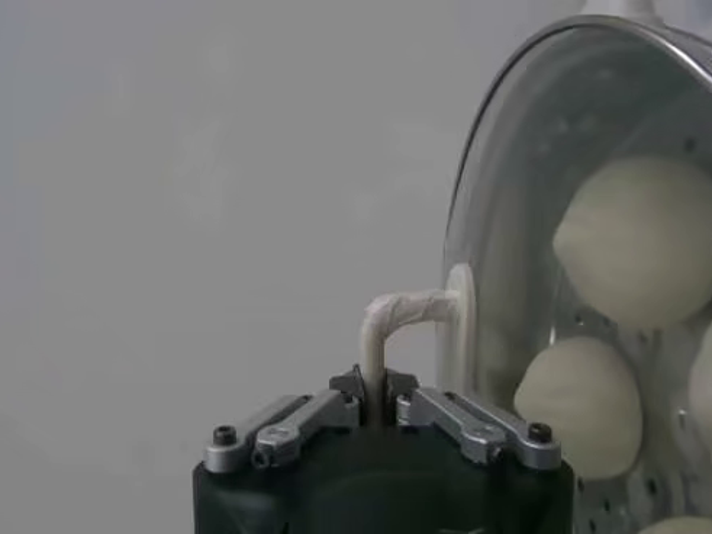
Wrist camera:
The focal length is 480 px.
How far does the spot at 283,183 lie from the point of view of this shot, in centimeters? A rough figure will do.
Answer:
about 53 cm
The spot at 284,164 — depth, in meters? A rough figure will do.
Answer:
about 0.53 m
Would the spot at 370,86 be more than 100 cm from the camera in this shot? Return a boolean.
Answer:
false
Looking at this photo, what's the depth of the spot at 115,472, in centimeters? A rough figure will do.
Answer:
about 47 cm
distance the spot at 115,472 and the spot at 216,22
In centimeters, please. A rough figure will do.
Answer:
about 51 cm
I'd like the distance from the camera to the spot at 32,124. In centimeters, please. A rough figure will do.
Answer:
about 51 cm
